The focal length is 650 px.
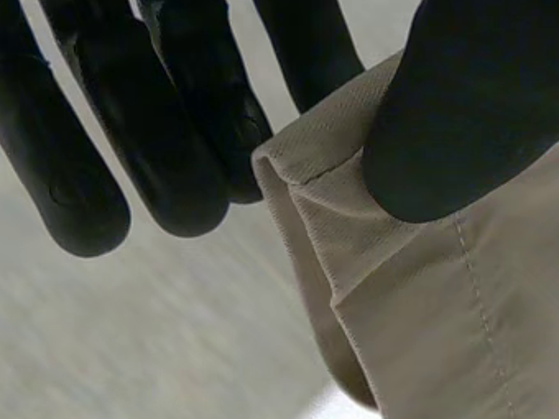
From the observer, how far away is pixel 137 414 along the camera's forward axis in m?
0.70

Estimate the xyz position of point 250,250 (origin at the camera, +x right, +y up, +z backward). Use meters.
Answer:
(-0.034, -0.049, -0.764)

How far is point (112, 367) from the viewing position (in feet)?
2.30

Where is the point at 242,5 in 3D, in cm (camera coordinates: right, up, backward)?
(-4.5, 24.3, -78.2)

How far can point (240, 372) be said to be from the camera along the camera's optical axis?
0.75m

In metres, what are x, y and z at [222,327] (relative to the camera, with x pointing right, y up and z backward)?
(-0.066, -0.138, -0.745)

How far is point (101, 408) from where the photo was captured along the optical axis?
694mm

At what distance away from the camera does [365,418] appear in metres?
0.66

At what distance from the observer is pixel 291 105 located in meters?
0.80

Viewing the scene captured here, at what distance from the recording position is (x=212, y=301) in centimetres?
74.4

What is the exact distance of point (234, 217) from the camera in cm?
75.9

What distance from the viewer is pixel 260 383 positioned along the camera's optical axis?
2.475 ft
